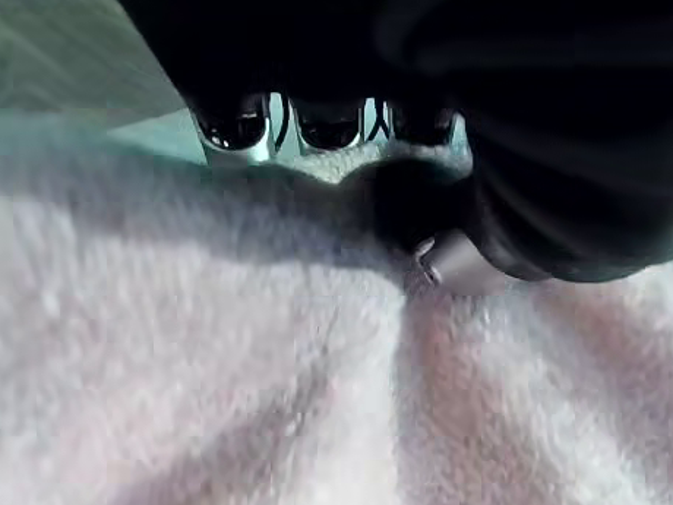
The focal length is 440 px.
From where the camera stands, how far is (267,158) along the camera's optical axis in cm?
11.0

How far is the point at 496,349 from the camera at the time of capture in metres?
0.085

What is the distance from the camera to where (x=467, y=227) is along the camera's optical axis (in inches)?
3.20

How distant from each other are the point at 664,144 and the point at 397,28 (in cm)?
3.8

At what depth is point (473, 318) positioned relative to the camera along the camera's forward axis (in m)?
0.088

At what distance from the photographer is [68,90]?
0.167 m

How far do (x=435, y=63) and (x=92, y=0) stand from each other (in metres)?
0.132

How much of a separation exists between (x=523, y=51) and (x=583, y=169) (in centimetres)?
1.7

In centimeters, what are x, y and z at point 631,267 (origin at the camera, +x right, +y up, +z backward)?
(4.8, -0.2, -6.7)

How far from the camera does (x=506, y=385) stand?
3.27 inches

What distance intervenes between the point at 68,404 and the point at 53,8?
0.118 metres

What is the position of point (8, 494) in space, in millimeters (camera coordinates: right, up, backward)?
(-67, -50, -98)

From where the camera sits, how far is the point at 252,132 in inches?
4.12

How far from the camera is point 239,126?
0.339ft

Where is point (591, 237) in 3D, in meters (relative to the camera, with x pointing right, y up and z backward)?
(0.039, 0.002, -0.063)

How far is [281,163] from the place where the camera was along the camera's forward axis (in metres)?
0.112
